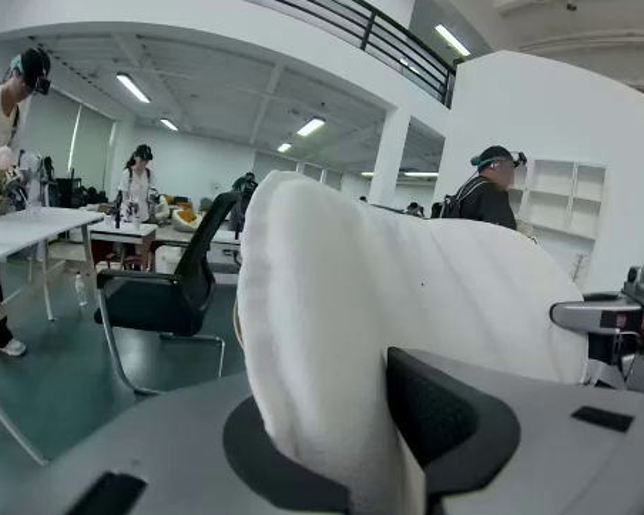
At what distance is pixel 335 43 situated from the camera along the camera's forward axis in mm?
1640

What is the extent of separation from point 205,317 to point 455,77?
4.482 meters

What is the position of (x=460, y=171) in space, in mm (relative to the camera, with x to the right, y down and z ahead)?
(1715, -1080, 2209)

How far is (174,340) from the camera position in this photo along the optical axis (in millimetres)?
1280

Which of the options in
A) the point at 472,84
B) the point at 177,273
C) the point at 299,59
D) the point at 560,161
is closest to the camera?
the point at 177,273

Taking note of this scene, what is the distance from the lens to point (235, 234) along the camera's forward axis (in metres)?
2.142

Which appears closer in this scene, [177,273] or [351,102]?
[177,273]

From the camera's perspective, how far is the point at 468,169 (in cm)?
210.1

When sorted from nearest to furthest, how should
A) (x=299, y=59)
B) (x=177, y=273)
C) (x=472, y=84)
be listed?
1. (x=177, y=273)
2. (x=299, y=59)
3. (x=472, y=84)

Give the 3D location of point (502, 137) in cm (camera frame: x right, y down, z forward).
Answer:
(194.3, -133.3, 164.1)

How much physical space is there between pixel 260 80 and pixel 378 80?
69.47 inches

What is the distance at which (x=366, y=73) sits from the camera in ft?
6.095

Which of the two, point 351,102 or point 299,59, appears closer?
point 299,59

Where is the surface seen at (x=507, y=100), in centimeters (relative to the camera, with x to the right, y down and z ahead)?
(204.4, -180.9, 150.7)

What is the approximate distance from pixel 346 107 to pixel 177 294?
11.332 feet

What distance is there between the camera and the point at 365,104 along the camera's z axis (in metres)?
2.706

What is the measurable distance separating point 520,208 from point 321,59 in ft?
8.170

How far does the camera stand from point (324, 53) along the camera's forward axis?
5.468ft

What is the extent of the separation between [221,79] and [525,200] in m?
4.256

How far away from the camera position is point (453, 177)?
231.3 centimetres

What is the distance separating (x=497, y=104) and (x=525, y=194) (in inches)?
50.13

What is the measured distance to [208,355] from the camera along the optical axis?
123.1cm

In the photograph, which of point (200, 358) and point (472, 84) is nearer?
point (200, 358)
